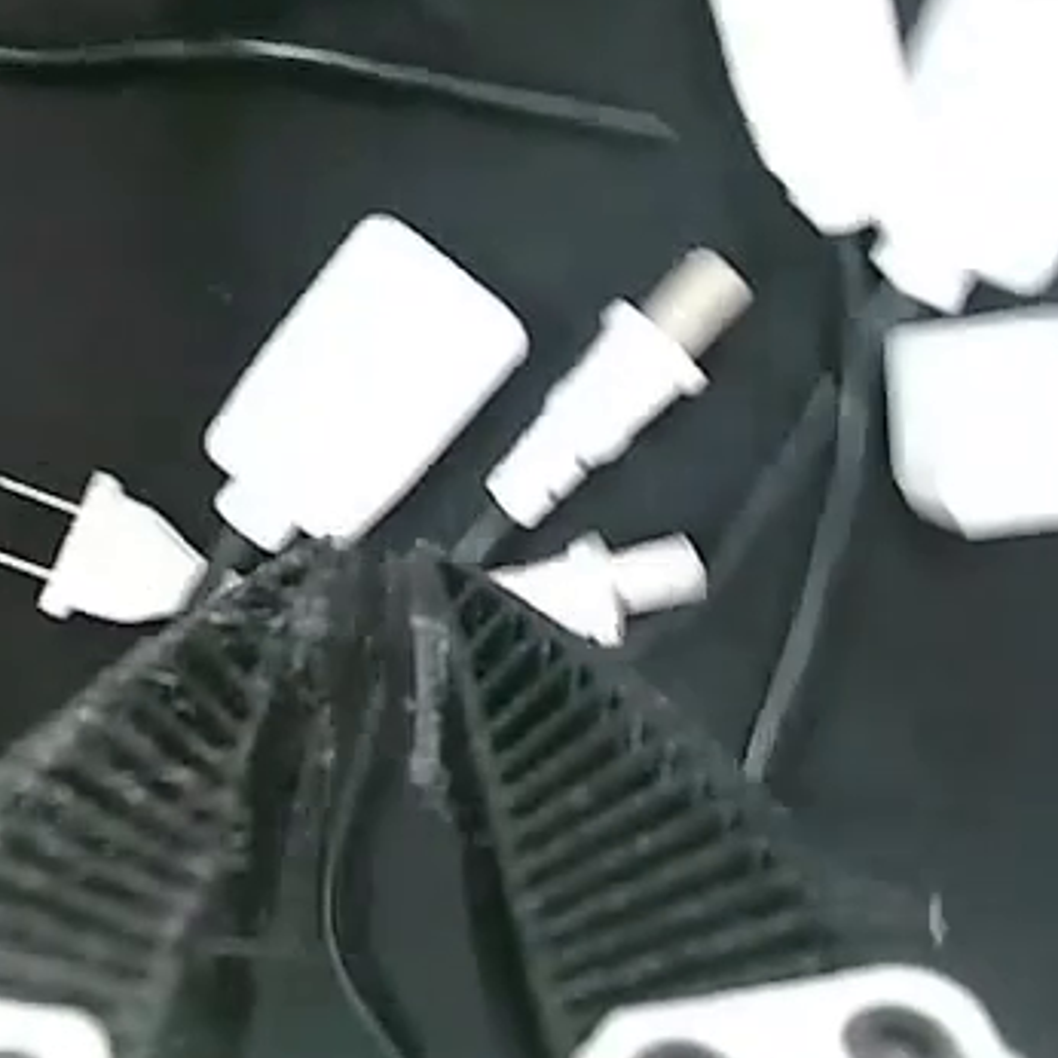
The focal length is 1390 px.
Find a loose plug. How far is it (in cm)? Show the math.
Position in the image: (96, 548)
Edges: (40, 606), (127, 495)
Size in pixels = √((127 − 40)² + (606 − 495)²) = 141 px
True size ≈ 2.3 cm
Distance from the camera = focal length × true size / size in pixels = 1390 × 2.3 / 141 = 22.7 cm
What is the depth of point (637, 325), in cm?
22.0
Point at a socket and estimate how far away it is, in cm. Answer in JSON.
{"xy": [371, 386], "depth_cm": 22.3}
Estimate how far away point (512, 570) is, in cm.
24.2
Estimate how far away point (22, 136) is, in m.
0.232
